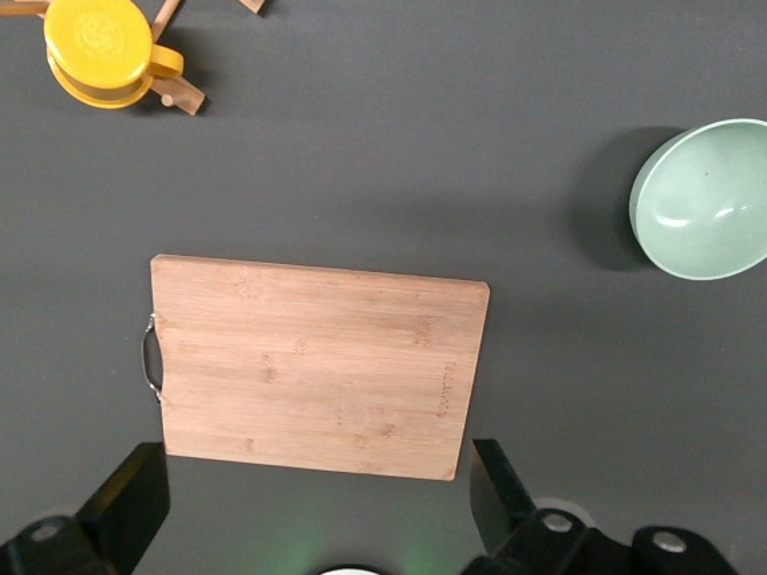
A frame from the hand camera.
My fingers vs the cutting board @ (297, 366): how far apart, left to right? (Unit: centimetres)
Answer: Left 5 centimetres.
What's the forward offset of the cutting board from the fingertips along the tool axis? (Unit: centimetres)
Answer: 37 centimetres.
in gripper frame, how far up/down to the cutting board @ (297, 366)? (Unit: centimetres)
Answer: Down 6 centimetres.
